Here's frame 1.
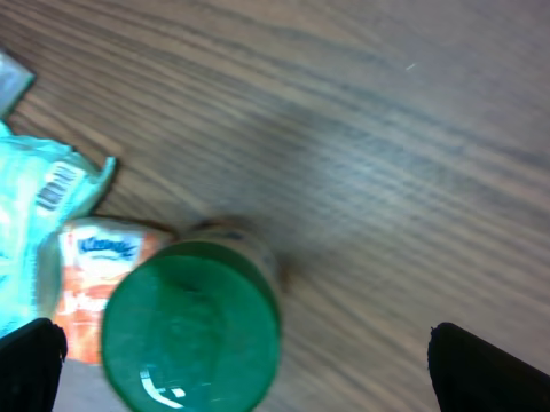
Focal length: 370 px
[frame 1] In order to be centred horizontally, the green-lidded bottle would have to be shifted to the right.
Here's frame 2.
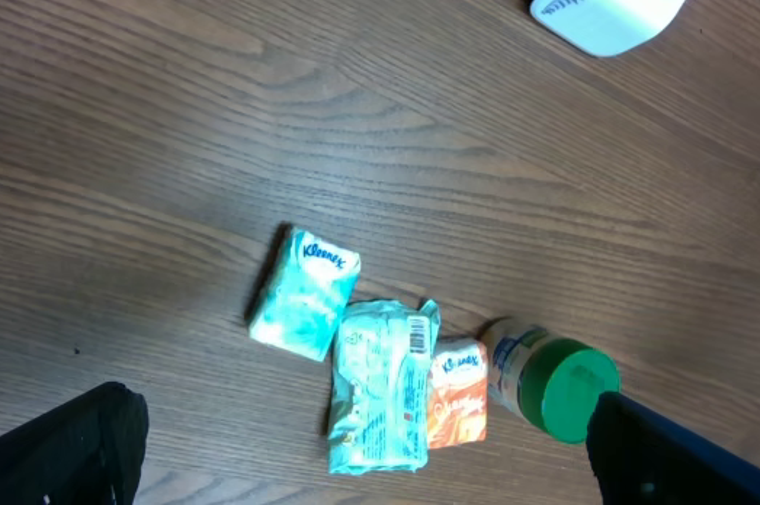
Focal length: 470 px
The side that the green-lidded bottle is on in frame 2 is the right.
